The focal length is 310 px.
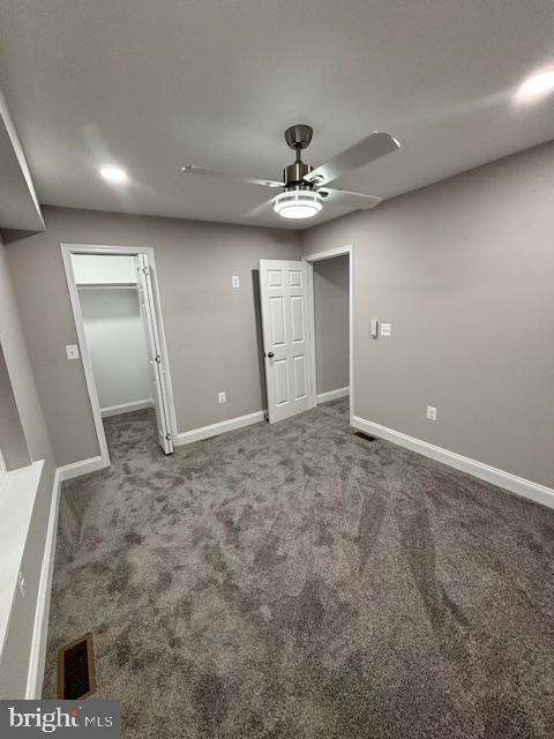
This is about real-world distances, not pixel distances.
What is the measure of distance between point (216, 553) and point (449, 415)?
223 cm

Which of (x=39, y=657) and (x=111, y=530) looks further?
(x=111, y=530)

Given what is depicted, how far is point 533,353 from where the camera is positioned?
2.19m

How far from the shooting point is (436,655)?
4.37ft

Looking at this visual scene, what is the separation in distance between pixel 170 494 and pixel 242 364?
5.75ft

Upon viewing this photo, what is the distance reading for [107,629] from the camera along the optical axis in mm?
1516

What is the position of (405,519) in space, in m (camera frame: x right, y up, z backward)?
(0.90, -1.05, -2.16)

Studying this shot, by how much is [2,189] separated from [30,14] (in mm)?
1076

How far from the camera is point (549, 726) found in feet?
3.61

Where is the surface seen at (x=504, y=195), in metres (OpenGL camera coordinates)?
(1.62, 1.23, -2.19)

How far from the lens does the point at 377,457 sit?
300cm

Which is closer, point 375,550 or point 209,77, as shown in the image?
point 209,77

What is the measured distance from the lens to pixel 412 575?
172 centimetres

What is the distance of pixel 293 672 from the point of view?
1298 mm

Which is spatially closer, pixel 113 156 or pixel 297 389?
pixel 113 156

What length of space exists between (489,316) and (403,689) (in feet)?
7.66

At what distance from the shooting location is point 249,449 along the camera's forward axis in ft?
10.8

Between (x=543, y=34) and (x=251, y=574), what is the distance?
8.97 ft

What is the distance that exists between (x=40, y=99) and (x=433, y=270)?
2765 mm

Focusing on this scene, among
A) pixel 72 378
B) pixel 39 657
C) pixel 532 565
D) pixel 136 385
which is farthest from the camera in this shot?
pixel 136 385

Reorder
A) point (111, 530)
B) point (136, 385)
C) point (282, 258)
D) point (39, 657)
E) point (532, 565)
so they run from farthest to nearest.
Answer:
point (136, 385) → point (282, 258) → point (111, 530) → point (532, 565) → point (39, 657)

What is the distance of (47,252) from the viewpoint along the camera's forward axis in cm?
266

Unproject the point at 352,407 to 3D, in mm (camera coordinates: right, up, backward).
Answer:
(914, -454, -3721)
